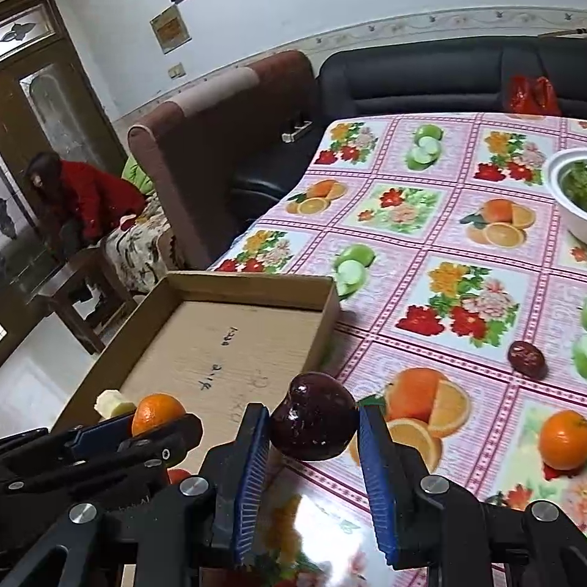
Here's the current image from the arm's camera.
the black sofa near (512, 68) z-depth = 985 mm
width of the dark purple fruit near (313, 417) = 27 mm
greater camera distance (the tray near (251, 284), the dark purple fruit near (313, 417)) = the tray
